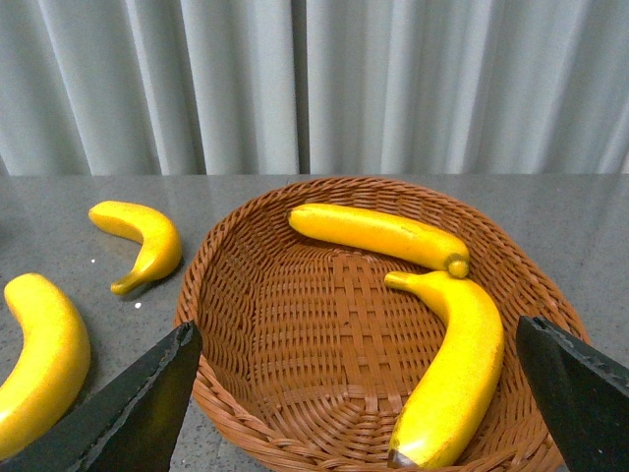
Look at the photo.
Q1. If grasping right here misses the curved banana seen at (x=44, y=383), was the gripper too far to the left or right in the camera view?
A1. right

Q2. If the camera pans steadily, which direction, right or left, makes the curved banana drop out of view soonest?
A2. right

